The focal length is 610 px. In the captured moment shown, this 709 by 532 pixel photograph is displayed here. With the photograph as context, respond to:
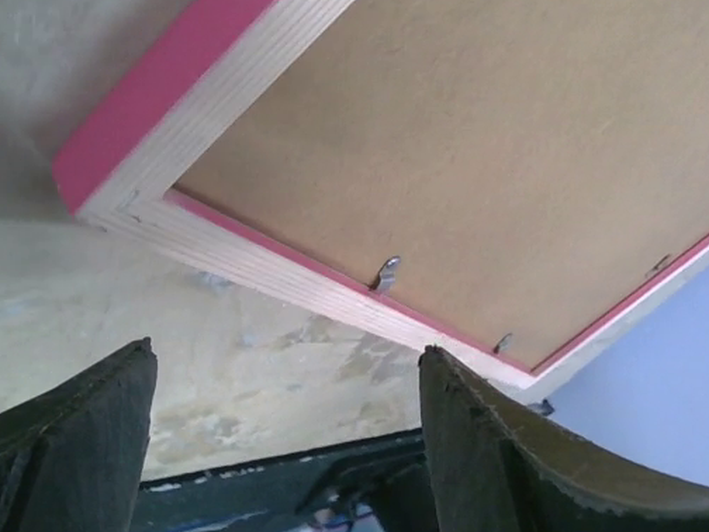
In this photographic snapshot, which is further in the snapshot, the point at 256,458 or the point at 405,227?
the point at 256,458

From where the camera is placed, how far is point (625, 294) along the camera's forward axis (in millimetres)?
475

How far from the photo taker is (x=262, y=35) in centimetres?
11.8

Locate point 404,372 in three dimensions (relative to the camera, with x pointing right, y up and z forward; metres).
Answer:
(0.029, -0.064, 0.367)

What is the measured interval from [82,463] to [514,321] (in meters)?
0.30

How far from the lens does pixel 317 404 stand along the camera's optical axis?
1.096 feet

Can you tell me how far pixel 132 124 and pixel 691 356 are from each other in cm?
68.7

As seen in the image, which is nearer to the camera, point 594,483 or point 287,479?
point 594,483

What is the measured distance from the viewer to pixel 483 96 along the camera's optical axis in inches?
7.29

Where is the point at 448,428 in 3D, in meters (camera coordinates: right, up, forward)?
(0.017, -0.030, 0.114)

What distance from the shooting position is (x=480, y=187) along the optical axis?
0.738 feet

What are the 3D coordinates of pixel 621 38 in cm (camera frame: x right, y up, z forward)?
(8.7, 7.4, 19.9)

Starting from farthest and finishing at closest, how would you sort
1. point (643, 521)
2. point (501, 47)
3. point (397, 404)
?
point (397, 404) > point (501, 47) > point (643, 521)

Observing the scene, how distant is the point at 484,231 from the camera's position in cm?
25.3

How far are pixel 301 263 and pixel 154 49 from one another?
0.08 m

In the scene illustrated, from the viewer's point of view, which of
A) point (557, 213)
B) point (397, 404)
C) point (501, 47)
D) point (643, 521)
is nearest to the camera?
point (643, 521)

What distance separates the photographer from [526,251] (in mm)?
291

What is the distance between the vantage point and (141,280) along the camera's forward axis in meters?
0.18

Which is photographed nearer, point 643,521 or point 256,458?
point 643,521

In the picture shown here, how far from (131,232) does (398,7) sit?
8.3 centimetres

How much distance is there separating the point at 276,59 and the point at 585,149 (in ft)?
0.53

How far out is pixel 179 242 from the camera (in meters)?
0.15

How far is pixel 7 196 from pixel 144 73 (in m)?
0.04
